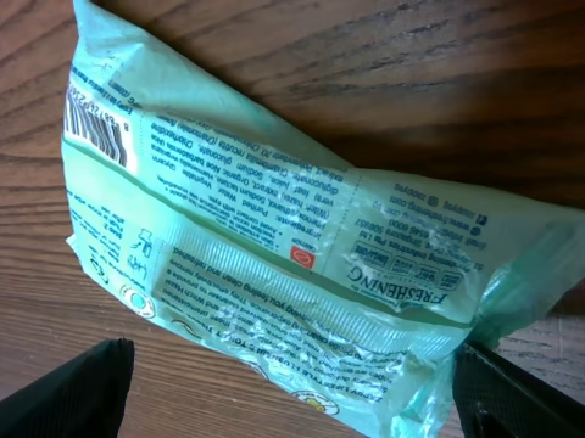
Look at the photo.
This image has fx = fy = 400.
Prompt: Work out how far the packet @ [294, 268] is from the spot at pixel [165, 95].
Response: 5.0 centimeters

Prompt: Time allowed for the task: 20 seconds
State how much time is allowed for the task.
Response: The time allowed for the task is 20 seconds.

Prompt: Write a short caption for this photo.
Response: Crumpled pale green packet on a wooden surface

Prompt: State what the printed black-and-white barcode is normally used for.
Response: A barcode is normally scanned to identify a product, such as at a shop checkout.

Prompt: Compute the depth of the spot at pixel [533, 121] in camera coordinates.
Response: 7.7 centimeters

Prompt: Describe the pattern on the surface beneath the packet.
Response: The surface has a streaky wood grain with darker and lighter brown lines.

